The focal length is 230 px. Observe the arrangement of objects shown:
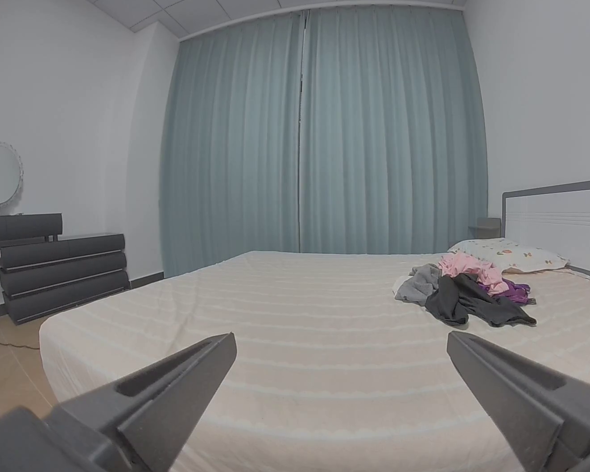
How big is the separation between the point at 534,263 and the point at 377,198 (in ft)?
4.166

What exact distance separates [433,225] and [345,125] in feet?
3.804

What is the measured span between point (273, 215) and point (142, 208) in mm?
1436

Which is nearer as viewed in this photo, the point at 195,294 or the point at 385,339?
the point at 385,339

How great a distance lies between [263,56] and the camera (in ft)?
6.563

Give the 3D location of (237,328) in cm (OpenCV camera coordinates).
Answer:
(-15.5, 23.7, 58.5)

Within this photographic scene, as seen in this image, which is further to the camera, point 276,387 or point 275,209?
point 275,209

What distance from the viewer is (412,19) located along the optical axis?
60.43 inches

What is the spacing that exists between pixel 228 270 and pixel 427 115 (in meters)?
1.958

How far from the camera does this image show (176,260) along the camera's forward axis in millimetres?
2472

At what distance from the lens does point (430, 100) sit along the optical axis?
1606 mm

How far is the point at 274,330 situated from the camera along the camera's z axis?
0.574 m

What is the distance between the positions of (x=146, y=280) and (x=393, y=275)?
2.466 m

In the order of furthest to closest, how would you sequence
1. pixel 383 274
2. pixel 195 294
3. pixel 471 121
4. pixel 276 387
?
1. pixel 471 121
2. pixel 383 274
3. pixel 195 294
4. pixel 276 387

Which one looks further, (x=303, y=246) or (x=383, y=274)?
(x=303, y=246)

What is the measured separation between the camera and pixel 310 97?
190.2 cm

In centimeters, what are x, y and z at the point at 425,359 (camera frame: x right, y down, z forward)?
(25.0, 25.4, 38.5)

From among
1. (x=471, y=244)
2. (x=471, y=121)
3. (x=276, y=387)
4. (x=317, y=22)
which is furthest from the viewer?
(x=317, y=22)

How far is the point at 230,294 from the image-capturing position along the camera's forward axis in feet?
2.746

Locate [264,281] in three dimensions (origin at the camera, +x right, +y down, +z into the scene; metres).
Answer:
(-0.132, 0.194, 0.995)

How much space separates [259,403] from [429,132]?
2.120 metres

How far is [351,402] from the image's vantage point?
1.025 feet

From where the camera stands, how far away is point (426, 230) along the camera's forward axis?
68.49 inches
